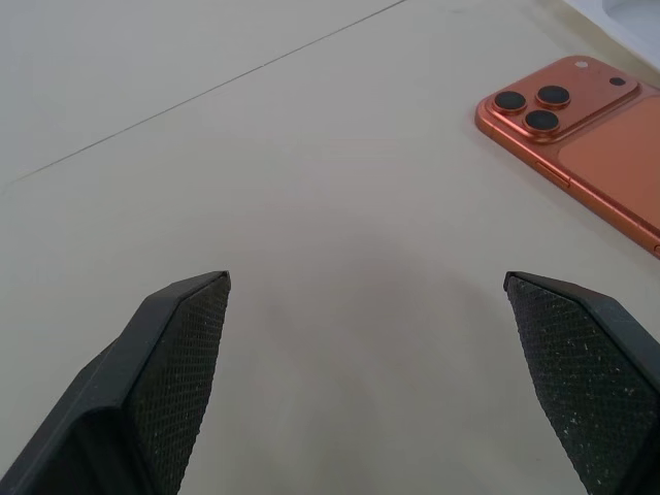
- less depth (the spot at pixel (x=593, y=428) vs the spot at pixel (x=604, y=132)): the spot at pixel (x=593, y=428)
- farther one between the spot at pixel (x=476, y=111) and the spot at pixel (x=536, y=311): the spot at pixel (x=476, y=111)
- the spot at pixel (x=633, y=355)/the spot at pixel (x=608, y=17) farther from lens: the spot at pixel (x=608, y=17)
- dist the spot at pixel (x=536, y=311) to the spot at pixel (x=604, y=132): 14 centimetres
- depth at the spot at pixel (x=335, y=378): 12 centimetres
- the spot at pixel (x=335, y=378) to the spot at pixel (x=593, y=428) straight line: 7 centimetres
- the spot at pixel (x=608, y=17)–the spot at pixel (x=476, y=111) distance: 12 centimetres
